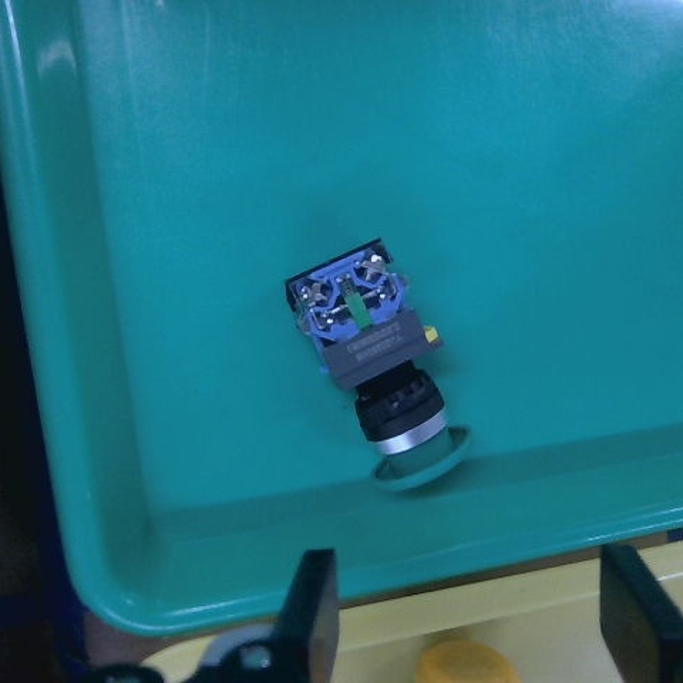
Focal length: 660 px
Q: Teleop check: in the wrist view, should I jog up or down to line up with the yellow button at (454, 660), and how far?
1) down 6.9 cm
2) up 6.9 cm
A: 1)
Q: how far ahead of the gripper tips is the yellow button at (454, 660) along its axis
1) 4.6 cm
2) 7.6 cm
A: 2)
